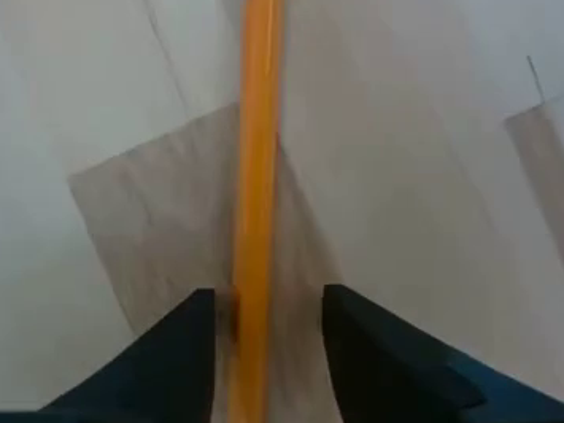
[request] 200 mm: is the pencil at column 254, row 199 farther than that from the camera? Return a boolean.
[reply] false
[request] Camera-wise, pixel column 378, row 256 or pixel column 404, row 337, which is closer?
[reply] pixel column 404, row 337
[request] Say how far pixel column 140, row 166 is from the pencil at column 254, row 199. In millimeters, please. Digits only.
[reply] 25
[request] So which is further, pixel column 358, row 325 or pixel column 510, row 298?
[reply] pixel column 510, row 298
